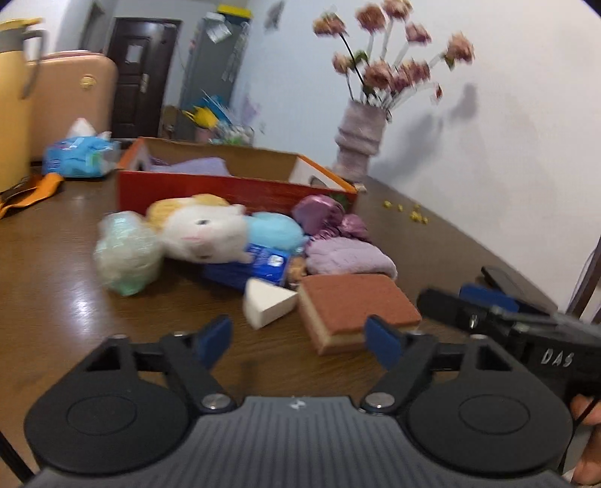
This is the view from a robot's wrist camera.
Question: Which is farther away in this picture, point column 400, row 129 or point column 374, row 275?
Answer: point column 400, row 129

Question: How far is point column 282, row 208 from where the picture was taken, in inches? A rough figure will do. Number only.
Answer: 14

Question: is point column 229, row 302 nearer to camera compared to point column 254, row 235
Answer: Yes.

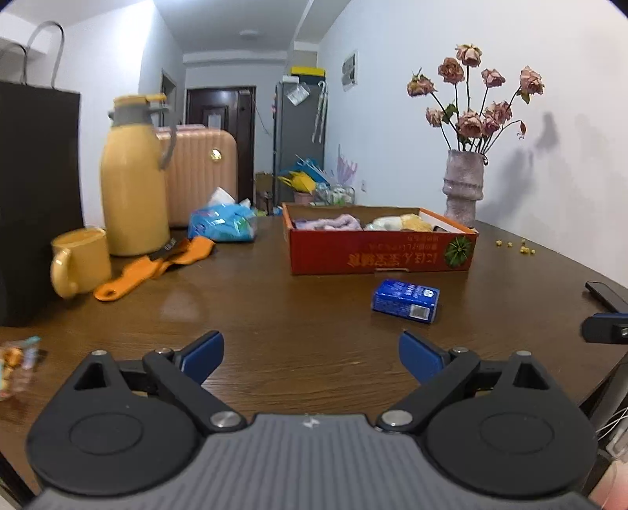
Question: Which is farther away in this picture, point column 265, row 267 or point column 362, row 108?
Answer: point column 362, row 108

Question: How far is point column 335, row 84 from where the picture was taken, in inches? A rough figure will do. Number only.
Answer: 101

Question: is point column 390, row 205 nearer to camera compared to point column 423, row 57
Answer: No.

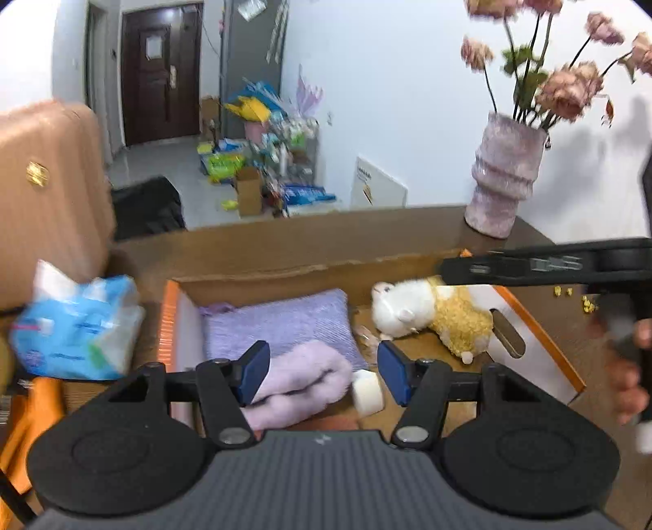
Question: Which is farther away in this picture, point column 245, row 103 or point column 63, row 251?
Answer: point column 245, row 103

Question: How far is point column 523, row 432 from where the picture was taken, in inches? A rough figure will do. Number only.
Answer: 2

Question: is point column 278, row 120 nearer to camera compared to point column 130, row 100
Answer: Yes.

